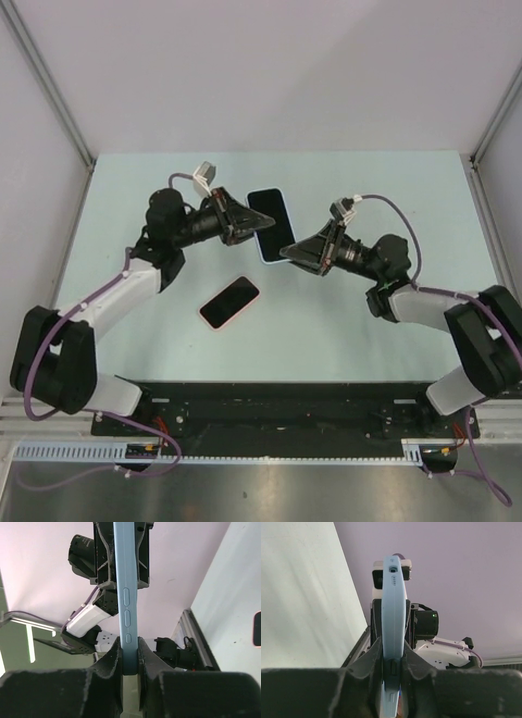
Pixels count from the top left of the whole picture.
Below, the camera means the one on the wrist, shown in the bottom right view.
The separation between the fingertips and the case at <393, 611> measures 7 cm.
